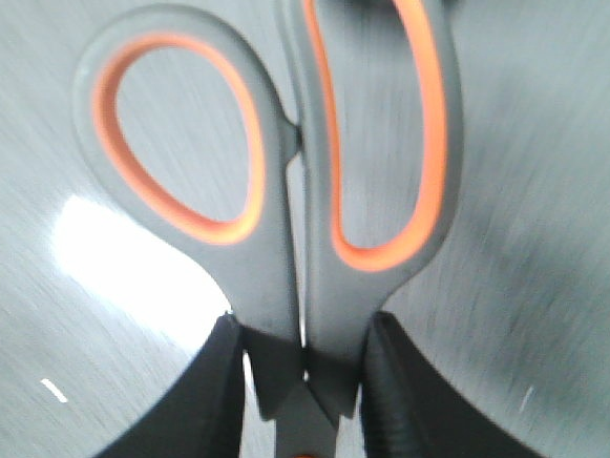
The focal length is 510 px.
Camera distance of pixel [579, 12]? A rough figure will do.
27 cm
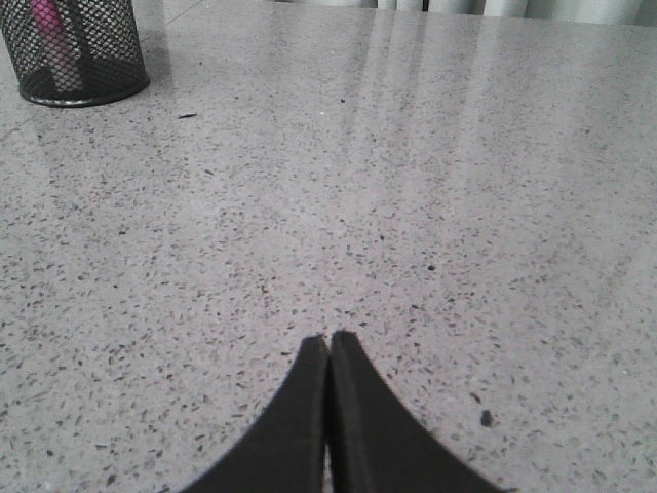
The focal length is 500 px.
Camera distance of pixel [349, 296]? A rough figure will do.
19 cm
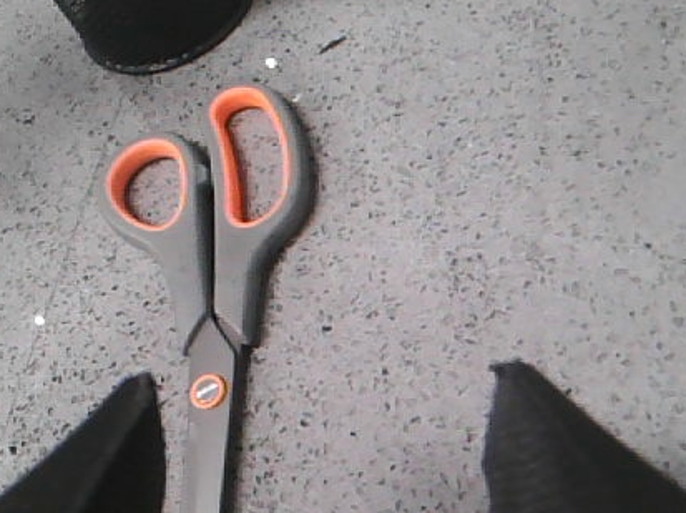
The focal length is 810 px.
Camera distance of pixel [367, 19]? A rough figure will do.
32 cm
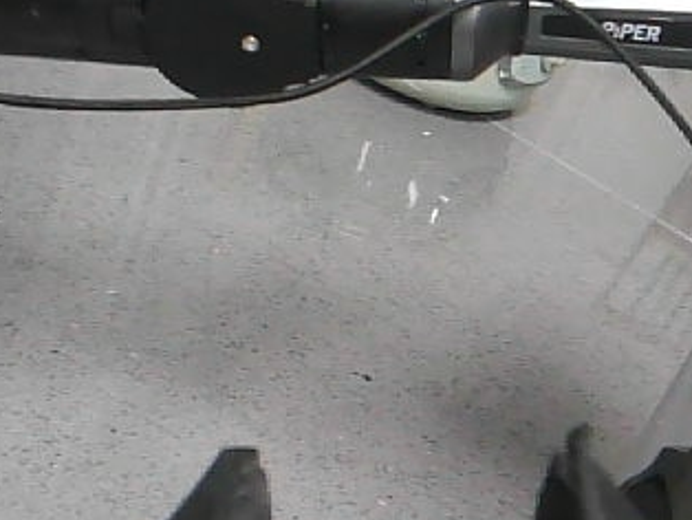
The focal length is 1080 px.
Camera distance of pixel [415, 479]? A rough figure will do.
60 cm
